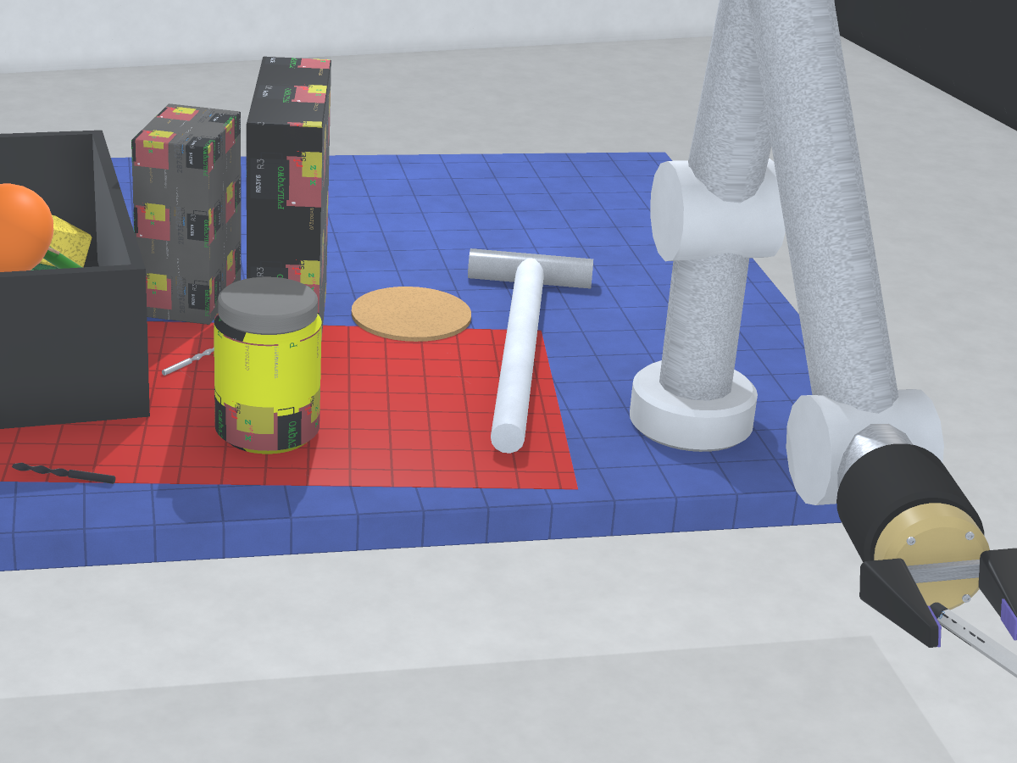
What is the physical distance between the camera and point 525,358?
141.2 centimetres

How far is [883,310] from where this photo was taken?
3.830ft

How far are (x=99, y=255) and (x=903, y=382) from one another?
6.938ft

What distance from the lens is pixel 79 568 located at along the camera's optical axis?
2.625m

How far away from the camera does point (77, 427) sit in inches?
51.73

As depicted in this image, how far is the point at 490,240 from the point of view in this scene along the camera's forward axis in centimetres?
168.7

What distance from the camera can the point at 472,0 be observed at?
504.6 centimetres

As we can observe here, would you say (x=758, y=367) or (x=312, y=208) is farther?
(x=758, y=367)

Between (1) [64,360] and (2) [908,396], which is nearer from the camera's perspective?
(2) [908,396]

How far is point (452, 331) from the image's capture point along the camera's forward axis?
4.896 feet

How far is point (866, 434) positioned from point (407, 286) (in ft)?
1.791

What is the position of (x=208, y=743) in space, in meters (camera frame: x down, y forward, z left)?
(0.462, 2.290, 0.384)

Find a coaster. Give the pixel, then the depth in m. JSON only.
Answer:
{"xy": [411, 314], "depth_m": 1.518}

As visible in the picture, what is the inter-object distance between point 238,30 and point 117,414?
3659mm

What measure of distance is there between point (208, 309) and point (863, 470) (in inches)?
24.14

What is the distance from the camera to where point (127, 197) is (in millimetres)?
1723

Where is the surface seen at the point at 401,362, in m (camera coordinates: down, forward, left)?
(-0.015, 1.444, 0.086)

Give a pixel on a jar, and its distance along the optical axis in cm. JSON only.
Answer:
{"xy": [267, 364], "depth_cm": 125.9}

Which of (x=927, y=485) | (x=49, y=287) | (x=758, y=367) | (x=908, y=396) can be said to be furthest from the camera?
(x=758, y=367)
